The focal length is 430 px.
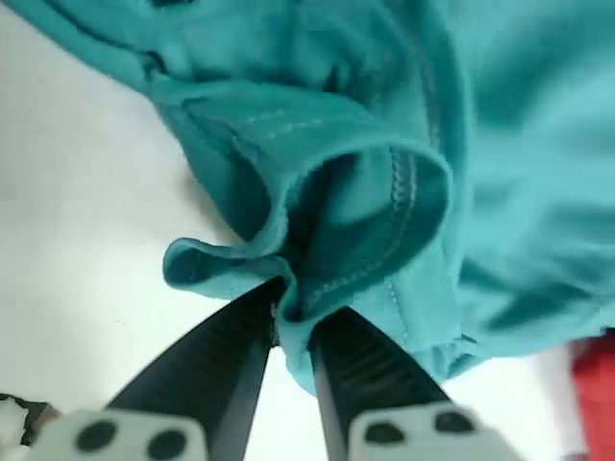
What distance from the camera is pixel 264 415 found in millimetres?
185

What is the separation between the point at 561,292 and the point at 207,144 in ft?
0.38

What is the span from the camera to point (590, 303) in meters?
0.13

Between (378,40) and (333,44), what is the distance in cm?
1.1

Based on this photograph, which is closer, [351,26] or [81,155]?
[351,26]

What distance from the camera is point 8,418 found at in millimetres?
180

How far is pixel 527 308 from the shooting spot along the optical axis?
13.9 centimetres

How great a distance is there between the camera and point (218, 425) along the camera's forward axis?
0.08 m

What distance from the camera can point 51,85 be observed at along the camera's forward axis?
0.13 m

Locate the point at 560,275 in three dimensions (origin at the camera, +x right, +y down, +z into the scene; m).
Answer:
(0.076, 0.014, 0.136)

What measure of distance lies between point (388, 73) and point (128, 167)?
86mm

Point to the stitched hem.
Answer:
(398, 192)

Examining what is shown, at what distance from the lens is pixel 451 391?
0.578 feet

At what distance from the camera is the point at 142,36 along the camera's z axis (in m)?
0.12

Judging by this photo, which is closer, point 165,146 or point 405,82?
point 405,82

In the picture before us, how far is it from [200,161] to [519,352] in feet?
0.40

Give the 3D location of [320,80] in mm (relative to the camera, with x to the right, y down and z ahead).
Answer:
(1, -41, 117)
